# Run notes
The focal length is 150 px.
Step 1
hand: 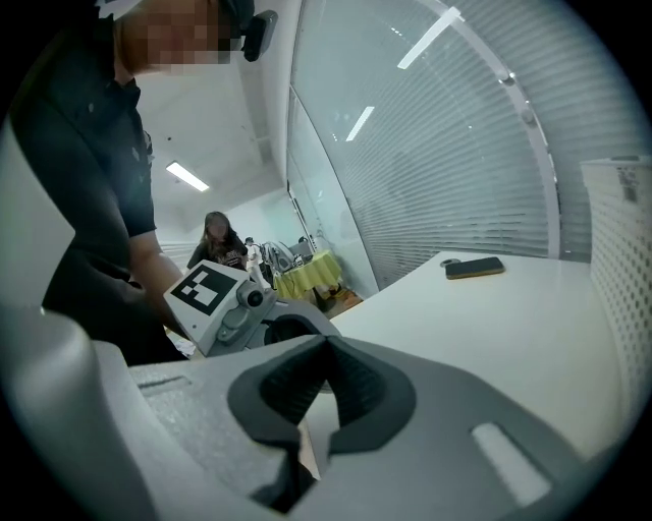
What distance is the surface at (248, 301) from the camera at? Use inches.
6 inches
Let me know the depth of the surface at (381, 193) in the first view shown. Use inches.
31 inches
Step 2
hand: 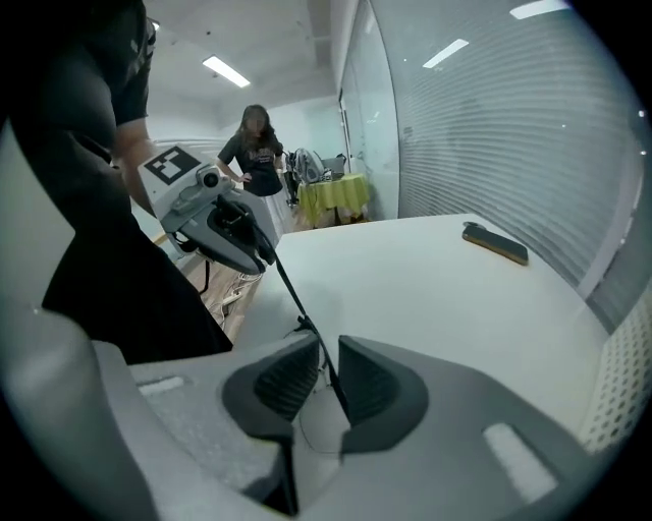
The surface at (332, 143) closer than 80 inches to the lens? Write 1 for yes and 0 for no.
0
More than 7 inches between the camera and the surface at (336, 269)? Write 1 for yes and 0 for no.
1
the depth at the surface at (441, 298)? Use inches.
7 inches
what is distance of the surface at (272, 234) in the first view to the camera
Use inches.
162 inches
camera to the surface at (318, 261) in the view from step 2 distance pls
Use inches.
12 inches
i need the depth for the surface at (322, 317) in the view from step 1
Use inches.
6 inches
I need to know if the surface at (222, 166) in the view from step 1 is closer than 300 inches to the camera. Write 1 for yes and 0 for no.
1
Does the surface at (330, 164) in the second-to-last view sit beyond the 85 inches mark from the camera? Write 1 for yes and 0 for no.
0
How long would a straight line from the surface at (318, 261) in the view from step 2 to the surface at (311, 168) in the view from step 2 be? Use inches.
67 inches
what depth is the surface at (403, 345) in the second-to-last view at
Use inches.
9 inches
